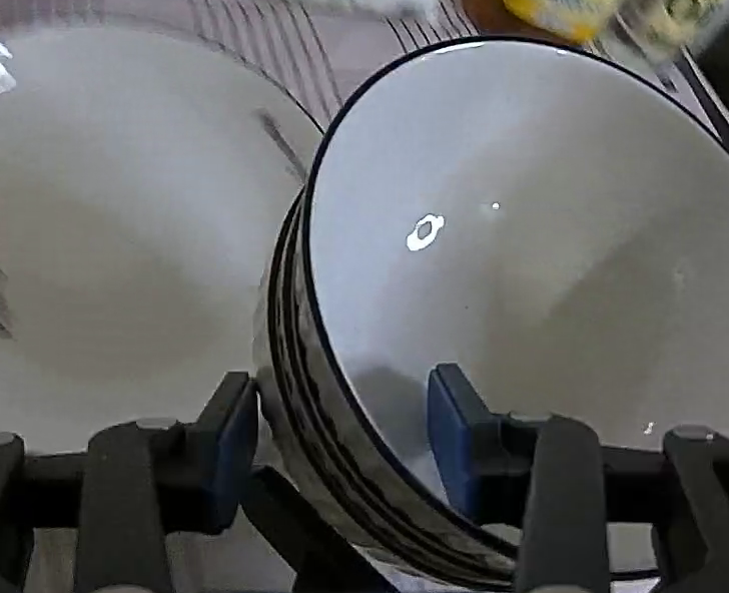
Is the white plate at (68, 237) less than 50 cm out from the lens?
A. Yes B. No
A
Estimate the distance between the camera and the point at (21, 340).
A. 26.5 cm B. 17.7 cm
A
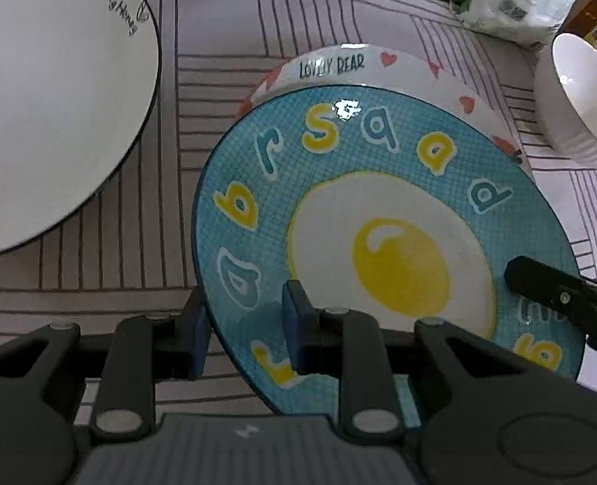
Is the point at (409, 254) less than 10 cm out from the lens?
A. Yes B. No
B
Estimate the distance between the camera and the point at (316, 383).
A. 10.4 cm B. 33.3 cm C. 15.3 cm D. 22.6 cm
C
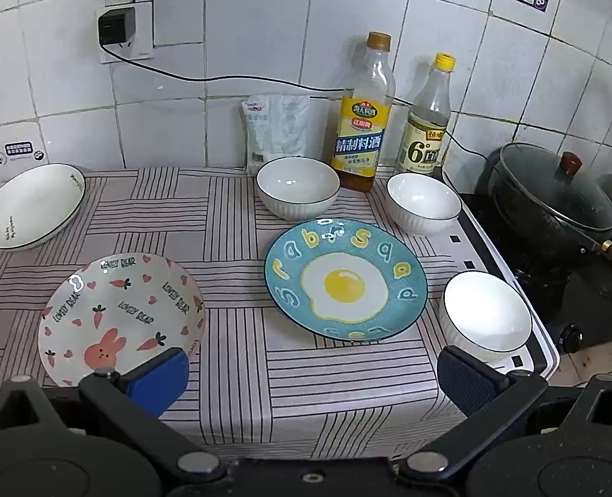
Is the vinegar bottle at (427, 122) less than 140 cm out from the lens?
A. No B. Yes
B
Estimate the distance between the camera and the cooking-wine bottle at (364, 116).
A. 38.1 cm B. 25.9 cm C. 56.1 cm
C
